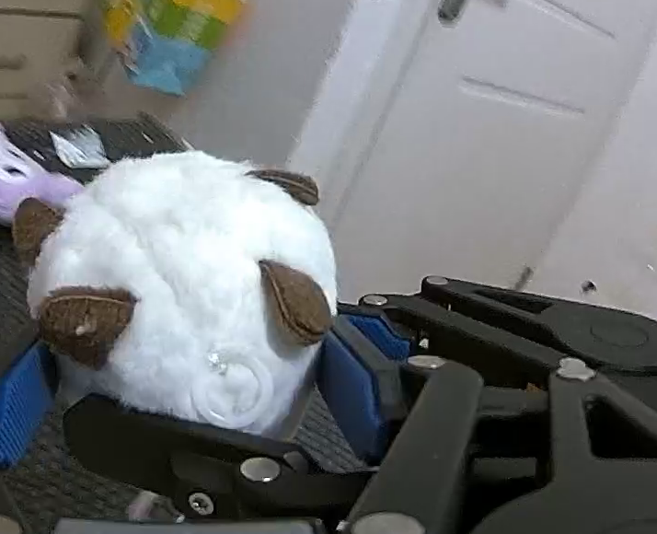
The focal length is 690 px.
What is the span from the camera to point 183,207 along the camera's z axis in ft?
0.46

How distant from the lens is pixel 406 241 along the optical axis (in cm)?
129.6

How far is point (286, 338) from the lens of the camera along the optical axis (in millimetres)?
138

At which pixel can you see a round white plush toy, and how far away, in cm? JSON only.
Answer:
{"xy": [188, 285], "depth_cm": 13.2}

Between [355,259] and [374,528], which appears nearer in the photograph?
[374,528]

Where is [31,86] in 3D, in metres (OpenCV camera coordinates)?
(-0.613, -0.373, 1.300)

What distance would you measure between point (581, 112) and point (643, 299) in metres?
0.50

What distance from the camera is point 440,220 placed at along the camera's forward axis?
1.32 m

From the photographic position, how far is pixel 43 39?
1.25 m

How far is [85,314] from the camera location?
0.13 m

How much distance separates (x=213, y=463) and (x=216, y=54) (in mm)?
1014

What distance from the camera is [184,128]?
1133 millimetres

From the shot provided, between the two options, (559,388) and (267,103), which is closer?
(559,388)

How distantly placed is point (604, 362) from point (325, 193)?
0.91 m

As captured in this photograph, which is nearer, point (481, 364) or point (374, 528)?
point (374, 528)

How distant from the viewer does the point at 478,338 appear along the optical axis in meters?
0.18

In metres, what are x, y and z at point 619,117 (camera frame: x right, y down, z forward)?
(0.738, -0.339, 1.576)

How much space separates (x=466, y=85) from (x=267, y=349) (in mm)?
1061
